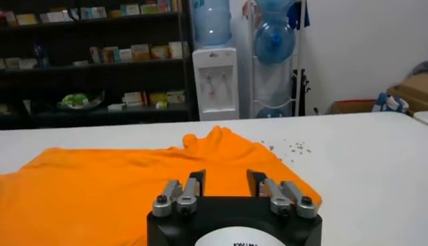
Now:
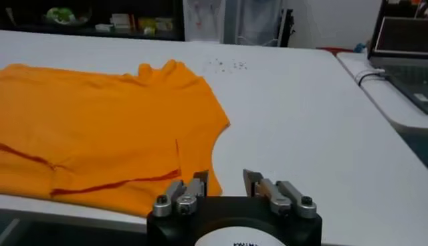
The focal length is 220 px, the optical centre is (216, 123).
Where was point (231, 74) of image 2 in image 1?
[295, 165]
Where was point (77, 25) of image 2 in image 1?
[90, 108]
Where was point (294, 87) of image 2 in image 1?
[403, 178]
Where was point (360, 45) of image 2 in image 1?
[383, 95]
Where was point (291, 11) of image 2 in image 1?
[303, 70]
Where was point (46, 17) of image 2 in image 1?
[61, 104]
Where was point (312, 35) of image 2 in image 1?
[328, 90]
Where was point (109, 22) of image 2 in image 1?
[121, 101]
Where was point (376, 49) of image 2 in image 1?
out of view
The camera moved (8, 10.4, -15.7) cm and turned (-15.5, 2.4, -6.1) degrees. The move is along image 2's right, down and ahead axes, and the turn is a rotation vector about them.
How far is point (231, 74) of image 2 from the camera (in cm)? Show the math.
In image 1: (295, 165)
Lens distortion: small
Corrected for the turn = (295, 165) rotated by (15.5, -2.4, 6.1) degrees = (282, 112)
Disparity in x = 282 - 231 = 51 px
Pixels from centre = 282 - 216 = 66 px
Depth = (focal length * move right - pixels from centre * move ahead) / disparity = (220 * 8 - 66 * (-15.7)) / 51 = (1760 - (-1036.2)) / 51 = 2796.2 / 51 = 54.8 cm
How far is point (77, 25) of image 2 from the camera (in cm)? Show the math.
In image 1: (90, 108)
Lens distortion: small
Corrected for the turn = (90, 108) rotated by (15.5, -2.4, 6.1) degrees = (74, 29)
Disparity in y = 29 - 25 = 4 px, too small to triangulate
Estimated depth: about 181.3 cm
